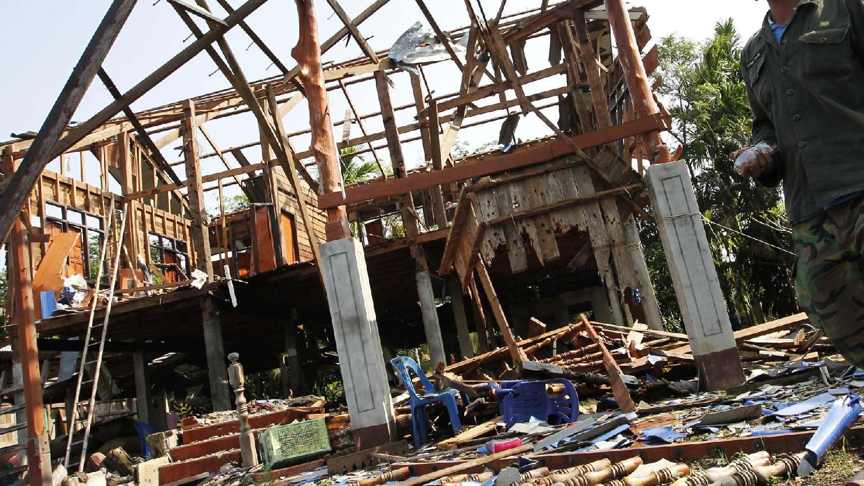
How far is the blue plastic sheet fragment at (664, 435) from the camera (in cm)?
523.4
